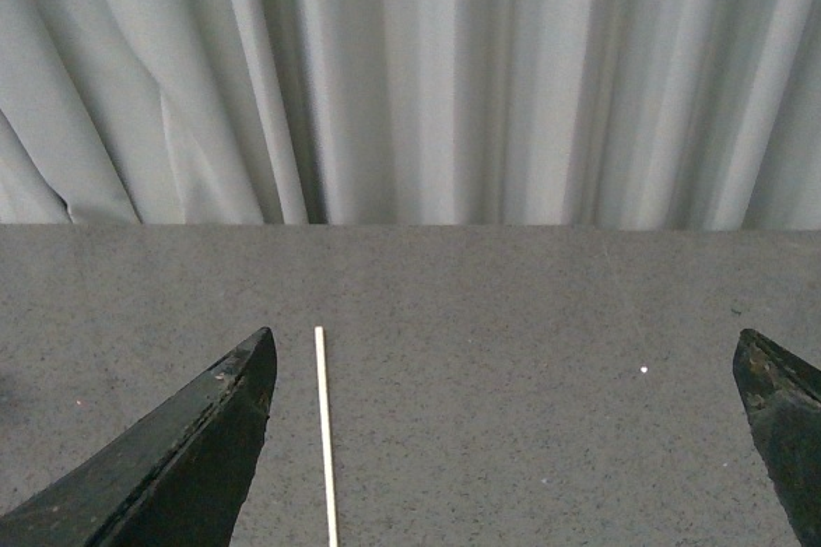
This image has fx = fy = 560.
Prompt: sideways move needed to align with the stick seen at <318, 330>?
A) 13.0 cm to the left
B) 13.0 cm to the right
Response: A

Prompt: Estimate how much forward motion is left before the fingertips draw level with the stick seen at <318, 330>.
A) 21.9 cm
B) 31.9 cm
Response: B

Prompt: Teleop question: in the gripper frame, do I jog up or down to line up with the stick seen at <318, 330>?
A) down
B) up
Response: A

